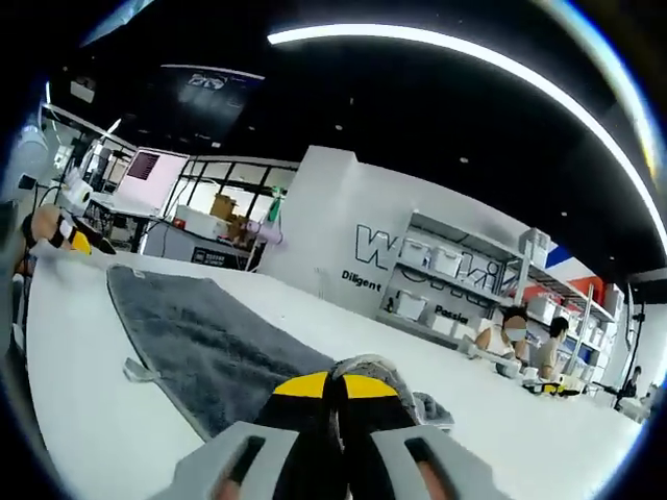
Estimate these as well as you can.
what is distance of the surface at (437, 211) to the camera
[m]
2.62 meters.

how far away is the surface at (316, 209) from the camera in this shot
[m]
2.81 meters.

Depth of the surface at (176, 218) from the viewer in m?
2.09 meters.

As seen in the photo, which lies farther from the camera: the surface at (437, 253) or the surface at (359, 213)?
The surface at (359, 213).

What is the depth value of the surface at (517, 259) in m?
1.94 meters.

Say the depth of the surface at (344, 328). [m]
0.72 meters.

